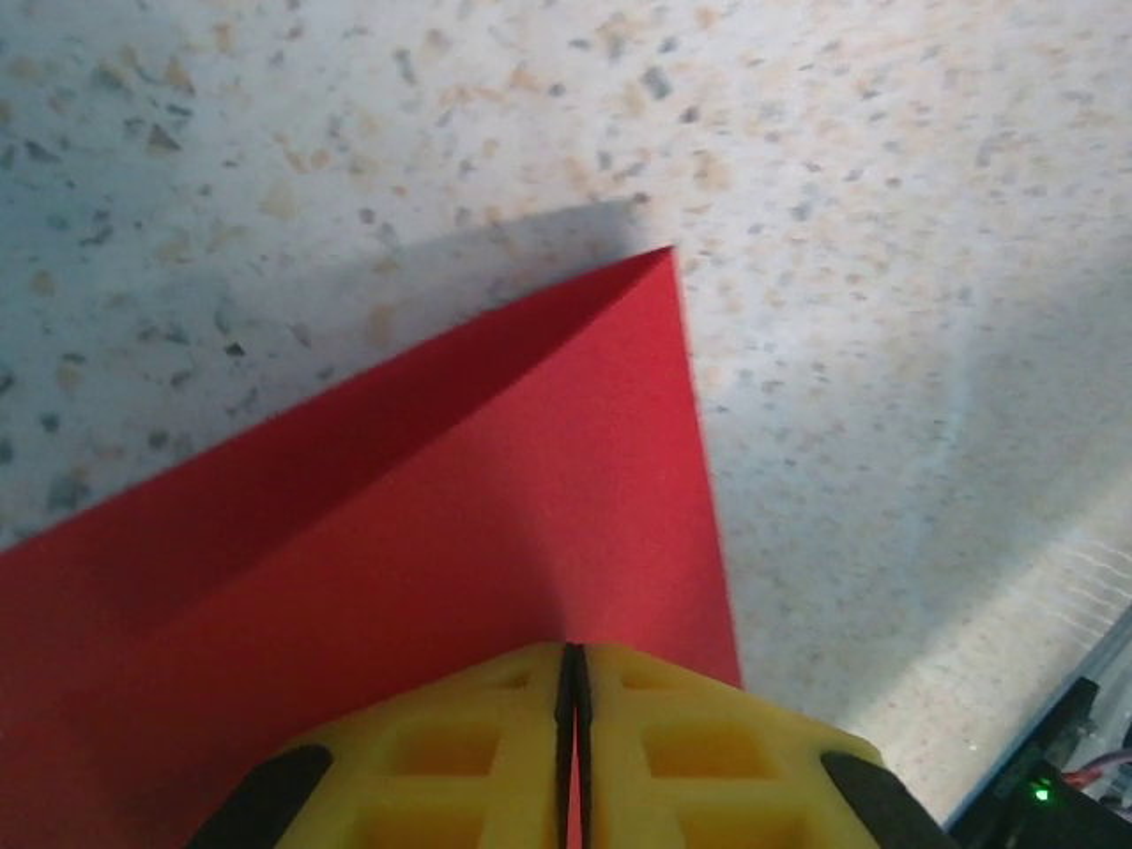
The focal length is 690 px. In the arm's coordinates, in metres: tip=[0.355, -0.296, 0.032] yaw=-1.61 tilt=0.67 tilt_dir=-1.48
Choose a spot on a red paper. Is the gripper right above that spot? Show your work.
Red paper: at (497, 494)
Going straight down, the gripper lands at: (501, 608)
Error right in the image ≈ -0.006 m
Error up in the image ≈ 0.027 m
Image right, in the arm's axes = (cos(yaw), sin(yaw)) = (cos(-1.61), sin(-1.61)) = (-0.039, -0.999)
Image up, in the arm's axes = (-sin(yaw), cos(yaw)) = (0.999, -0.039)
Move = error right · image right + error up · image up = -0.006 · (-0.039, -0.999) + 0.027 · (0.999, -0.039) = (0.027, 0.005) m
New position = tip + move = (0.355, -0.296) + (0.027, 0.005) = (0.382, -0.291) m
Distance to move = √(0.027² + 0.005²) = 0.027 m
Lined up (within 0.02 m)? 0.027 ≥ 0.02, so no
